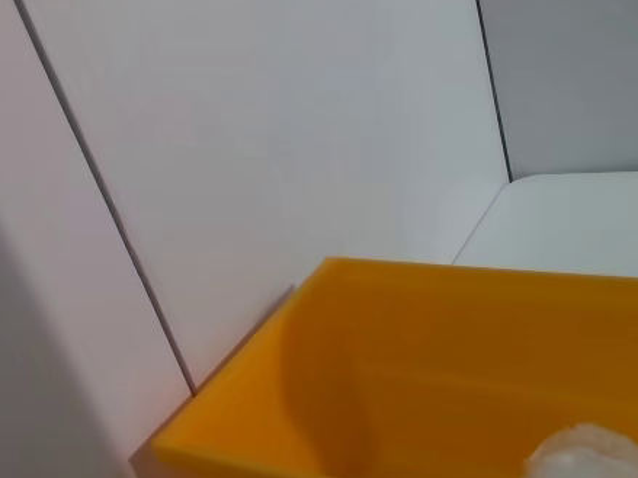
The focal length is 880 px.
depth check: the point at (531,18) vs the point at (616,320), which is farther The point at (531,18)
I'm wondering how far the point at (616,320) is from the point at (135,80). Approximately 21.9 cm
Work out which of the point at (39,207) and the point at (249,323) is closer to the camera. The point at (39,207)
